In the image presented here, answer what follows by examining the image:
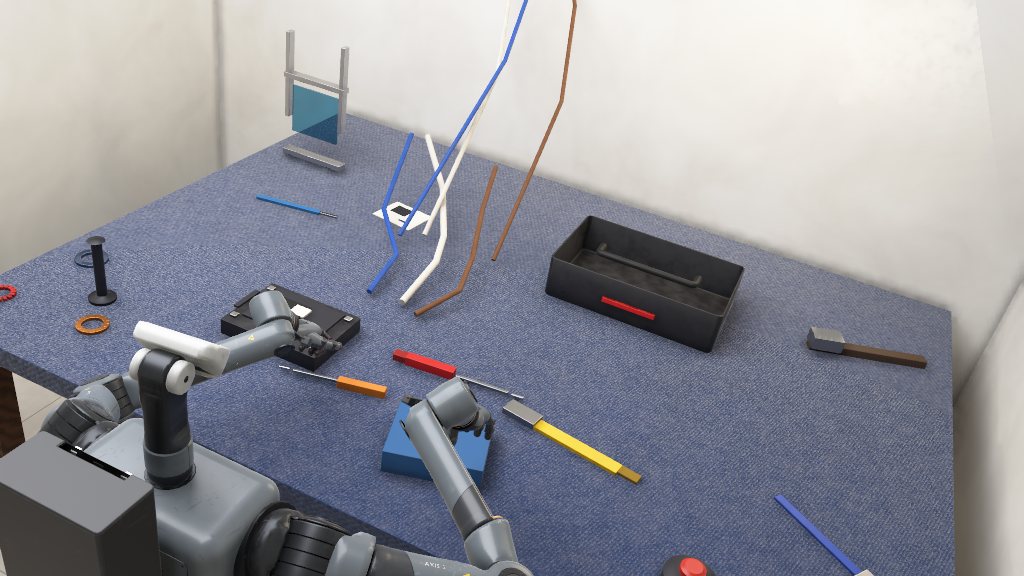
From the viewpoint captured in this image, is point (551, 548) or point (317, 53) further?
point (317, 53)

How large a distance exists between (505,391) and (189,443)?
1.042 meters

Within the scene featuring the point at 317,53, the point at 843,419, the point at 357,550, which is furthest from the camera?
the point at 317,53

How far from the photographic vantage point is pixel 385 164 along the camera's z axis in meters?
3.175

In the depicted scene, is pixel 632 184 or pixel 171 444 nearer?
pixel 171 444

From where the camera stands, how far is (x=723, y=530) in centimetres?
187.6

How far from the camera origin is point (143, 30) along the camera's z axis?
10.722 feet

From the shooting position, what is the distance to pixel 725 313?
242.1 centimetres

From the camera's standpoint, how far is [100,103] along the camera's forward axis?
3.197 metres

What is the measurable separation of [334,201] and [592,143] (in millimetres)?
964

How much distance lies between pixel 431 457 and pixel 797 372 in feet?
4.527

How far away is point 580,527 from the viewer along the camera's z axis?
5.974ft

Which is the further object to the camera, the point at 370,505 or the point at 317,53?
the point at 317,53

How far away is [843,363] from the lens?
251.1 centimetres

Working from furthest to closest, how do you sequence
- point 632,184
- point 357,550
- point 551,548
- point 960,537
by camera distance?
point 632,184, point 960,537, point 551,548, point 357,550

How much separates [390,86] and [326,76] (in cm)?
30.1

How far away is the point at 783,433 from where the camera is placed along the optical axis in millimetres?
2193

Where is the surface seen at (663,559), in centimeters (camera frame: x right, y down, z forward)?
(31.3, 56.0, 178.1)

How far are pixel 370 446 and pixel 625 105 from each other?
5.463 feet

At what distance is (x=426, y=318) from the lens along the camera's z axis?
2.383 meters

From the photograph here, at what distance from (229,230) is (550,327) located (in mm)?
1022

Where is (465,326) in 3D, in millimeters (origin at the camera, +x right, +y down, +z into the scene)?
(-128, 106, 2379)

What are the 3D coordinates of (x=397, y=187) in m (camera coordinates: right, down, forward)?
(-0.402, -0.353, 3.031)
